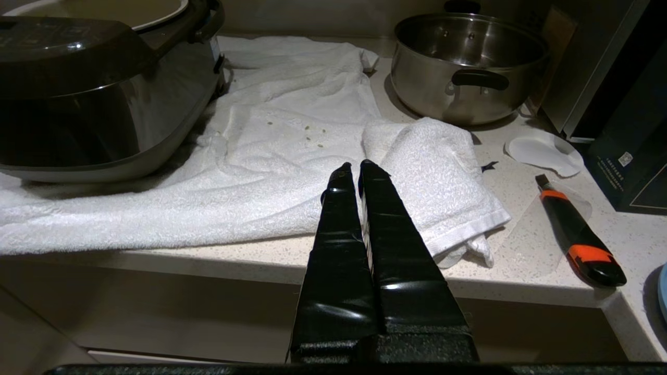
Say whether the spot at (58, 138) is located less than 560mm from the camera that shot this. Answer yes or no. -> yes
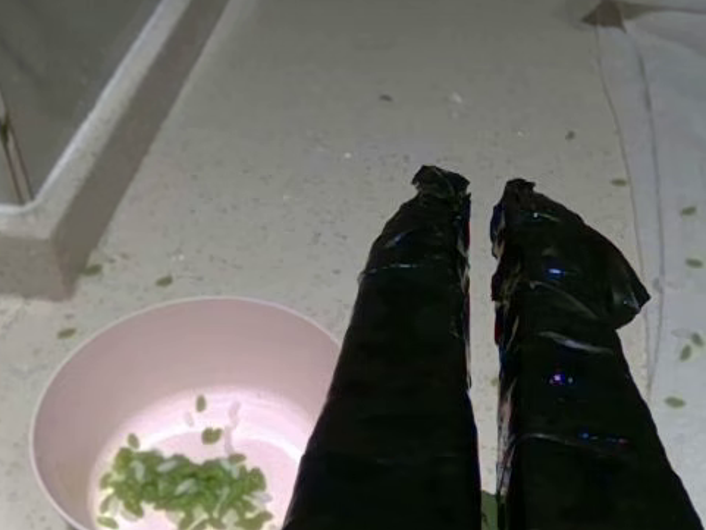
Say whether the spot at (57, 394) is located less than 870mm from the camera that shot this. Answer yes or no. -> yes
